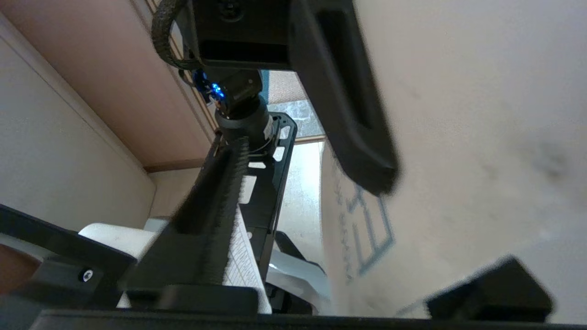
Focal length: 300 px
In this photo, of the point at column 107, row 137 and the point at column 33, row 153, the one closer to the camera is the point at column 33, row 153.
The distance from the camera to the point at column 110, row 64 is 89.9 cm.
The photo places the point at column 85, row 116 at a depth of 97.4 cm.
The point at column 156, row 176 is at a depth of 133.0 cm.
